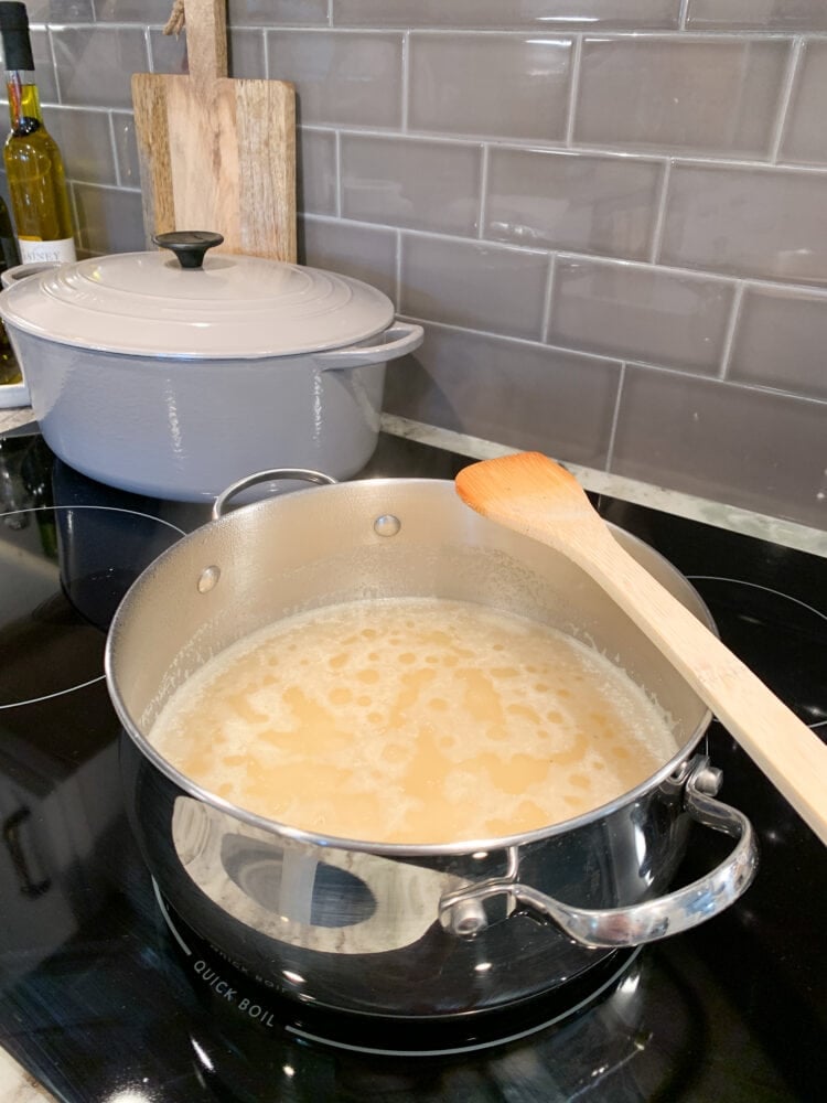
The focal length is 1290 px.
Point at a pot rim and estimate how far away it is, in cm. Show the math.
Location: (368, 844)
Edges: (113, 703), (677, 769)
Size in pixels = sqrt((677 - 113)**2 + (769 - 703)**2) = 568 px
Actual size ~ 22.7 cm
Distance from the camera = focal length * actual size / size in pixels = 1290 * 22.7 / 568 = 51.6 cm
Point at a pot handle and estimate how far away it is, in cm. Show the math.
Location: (636, 914)
Edges: (453, 932), (755, 848)
Size in pixels = sqrt((755 - 453)**2 + (932 - 848)**2) = 313 px
Actual size ~ 12.4 cm
Distance from the camera = focal length * actual size / size in pixels = 1290 * 12.4 / 313 = 51.1 cm
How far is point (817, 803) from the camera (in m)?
0.521
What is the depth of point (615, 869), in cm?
54.9
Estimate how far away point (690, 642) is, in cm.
63.3
